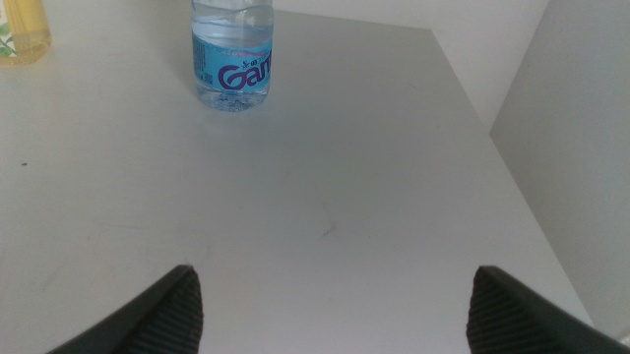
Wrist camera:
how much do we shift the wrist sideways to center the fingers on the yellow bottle 10.6 inches left.
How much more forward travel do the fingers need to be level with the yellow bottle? 12.6 inches.
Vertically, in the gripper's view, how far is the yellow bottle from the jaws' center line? 2.3 inches up.
